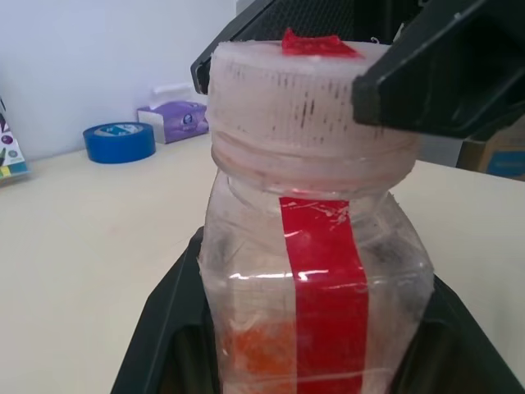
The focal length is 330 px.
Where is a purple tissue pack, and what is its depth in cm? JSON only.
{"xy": [177, 121], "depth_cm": 64.5}
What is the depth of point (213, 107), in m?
0.062
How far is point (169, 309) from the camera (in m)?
0.060
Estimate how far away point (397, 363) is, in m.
0.062
